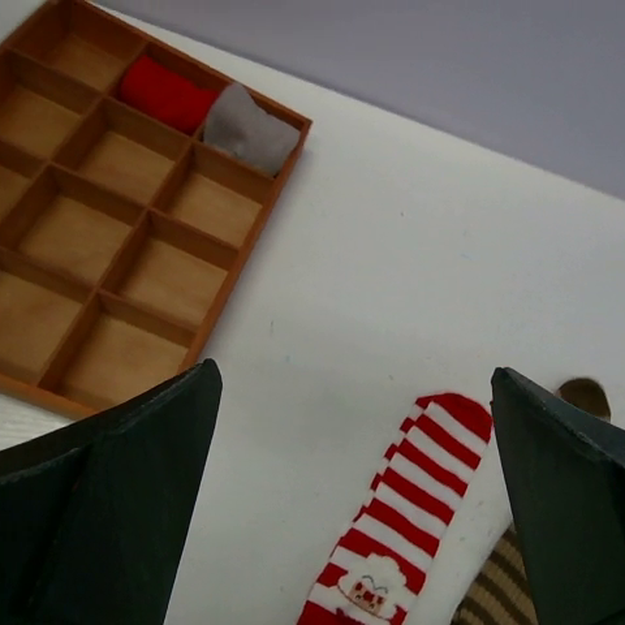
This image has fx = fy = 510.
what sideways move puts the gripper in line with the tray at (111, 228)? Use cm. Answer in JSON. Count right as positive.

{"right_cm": -23.1}

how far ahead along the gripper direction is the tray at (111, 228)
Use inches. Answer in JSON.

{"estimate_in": 10.3}

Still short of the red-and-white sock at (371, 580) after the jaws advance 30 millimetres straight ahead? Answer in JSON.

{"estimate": false}

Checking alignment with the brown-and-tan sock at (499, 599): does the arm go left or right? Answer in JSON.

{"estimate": "right"}

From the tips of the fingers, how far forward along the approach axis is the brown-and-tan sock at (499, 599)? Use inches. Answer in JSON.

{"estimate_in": 0.5}

